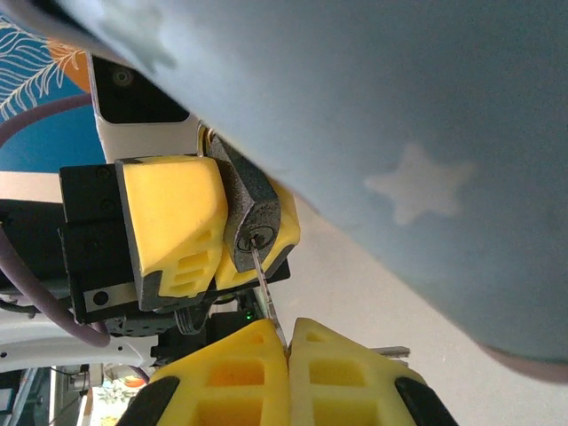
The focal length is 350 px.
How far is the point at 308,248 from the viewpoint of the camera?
1.149 feet

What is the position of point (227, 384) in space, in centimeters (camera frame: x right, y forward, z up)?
(-1.2, 7.3, -3.6)

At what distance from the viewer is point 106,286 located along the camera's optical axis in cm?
15.6

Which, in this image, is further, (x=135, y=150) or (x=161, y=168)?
(x=135, y=150)

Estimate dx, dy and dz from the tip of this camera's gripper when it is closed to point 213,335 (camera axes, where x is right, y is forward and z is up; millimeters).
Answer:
(-95, 381, -133)

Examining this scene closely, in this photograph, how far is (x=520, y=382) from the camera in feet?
0.46

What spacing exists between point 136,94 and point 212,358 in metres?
0.14

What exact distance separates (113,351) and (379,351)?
325mm

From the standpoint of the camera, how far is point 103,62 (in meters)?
0.15

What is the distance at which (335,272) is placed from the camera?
295mm

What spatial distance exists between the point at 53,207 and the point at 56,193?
1.563ft

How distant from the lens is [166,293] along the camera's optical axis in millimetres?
131

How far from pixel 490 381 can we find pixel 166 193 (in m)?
0.16

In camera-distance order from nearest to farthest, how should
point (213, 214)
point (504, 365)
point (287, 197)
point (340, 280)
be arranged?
point (213, 214)
point (287, 197)
point (504, 365)
point (340, 280)

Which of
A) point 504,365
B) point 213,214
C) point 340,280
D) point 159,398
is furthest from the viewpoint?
point 340,280

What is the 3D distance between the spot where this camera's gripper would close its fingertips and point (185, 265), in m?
0.04

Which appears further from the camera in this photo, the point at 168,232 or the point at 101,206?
the point at 101,206

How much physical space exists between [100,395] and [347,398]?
5.02 m

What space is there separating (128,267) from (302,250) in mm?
225

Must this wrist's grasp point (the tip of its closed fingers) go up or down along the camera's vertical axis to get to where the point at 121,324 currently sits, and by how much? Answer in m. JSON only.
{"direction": "down", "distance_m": 0.055}

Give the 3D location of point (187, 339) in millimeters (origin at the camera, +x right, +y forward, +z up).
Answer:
(-121, 445, -162)

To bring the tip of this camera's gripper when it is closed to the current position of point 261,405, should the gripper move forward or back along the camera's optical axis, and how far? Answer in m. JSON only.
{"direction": "back", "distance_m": 0.036}

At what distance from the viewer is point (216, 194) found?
9.8 centimetres

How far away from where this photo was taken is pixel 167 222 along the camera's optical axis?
10.1cm

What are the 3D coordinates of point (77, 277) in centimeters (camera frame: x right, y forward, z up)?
(-8.9, 15.1, -2.8)

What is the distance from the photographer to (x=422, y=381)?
0.06 m

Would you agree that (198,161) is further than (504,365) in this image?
No
